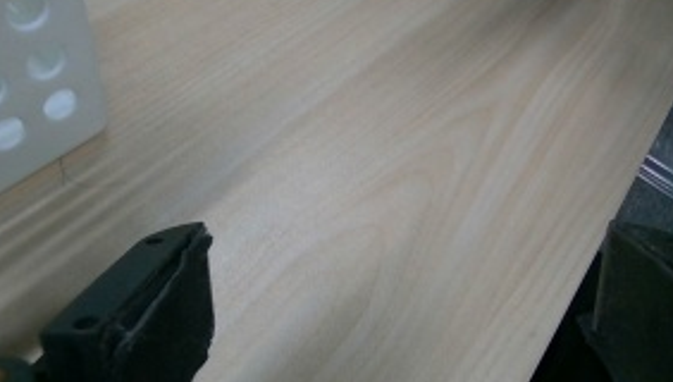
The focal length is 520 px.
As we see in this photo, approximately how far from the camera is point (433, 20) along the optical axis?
0.234 m

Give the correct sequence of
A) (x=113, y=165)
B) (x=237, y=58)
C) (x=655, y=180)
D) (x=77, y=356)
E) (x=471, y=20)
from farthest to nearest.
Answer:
(x=655, y=180) > (x=471, y=20) > (x=237, y=58) > (x=113, y=165) > (x=77, y=356)

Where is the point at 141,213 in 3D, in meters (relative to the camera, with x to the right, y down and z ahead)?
(-0.056, 0.007, 0.153)

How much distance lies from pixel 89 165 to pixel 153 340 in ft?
0.336

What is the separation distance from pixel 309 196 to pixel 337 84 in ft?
0.175

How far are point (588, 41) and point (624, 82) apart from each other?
0.028 metres

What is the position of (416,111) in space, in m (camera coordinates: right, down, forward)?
(0.031, -0.031, 0.200)

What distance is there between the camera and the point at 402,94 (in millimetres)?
203

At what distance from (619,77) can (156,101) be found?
203mm

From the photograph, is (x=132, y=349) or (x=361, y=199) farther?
(x=361, y=199)

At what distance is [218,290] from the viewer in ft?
0.473

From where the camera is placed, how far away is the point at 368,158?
0.181 m

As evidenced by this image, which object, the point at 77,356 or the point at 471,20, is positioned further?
the point at 471,20

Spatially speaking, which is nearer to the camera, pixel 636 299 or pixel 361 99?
pixel 636 299

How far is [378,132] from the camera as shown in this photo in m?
0.189

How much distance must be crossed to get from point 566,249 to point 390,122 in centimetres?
7.7

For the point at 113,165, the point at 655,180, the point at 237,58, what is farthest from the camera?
the point at 655,180

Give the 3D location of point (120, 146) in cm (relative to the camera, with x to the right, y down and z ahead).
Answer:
(-6.7, -1.4, 16.5)

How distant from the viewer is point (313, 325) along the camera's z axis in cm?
14.3

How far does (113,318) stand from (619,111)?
226mm

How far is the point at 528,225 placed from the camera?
0.585 feet

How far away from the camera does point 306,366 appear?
13.7cm

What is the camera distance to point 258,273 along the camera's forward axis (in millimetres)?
149
